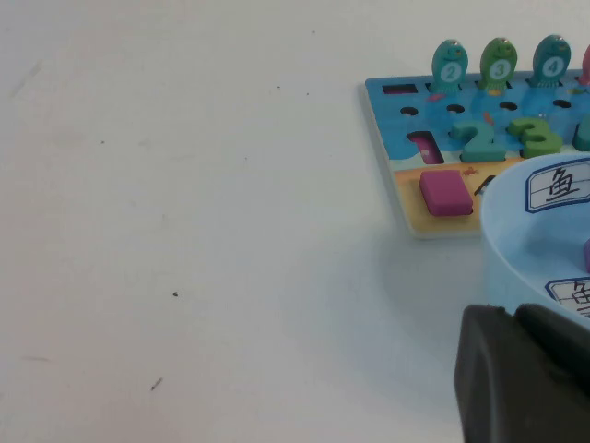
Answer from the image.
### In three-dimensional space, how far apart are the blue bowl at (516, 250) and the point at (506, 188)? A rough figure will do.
approximately 0.04 m

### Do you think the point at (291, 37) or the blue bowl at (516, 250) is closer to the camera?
the blue bowl at (516, 250)

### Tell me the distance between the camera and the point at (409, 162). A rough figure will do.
approximately 0.40 m

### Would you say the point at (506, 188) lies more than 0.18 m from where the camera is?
yes

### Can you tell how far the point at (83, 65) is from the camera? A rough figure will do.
approximately 0.53 m

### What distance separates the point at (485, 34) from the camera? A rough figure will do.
approximately 0.58 m

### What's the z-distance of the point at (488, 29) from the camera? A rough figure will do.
approximately 0.59 m

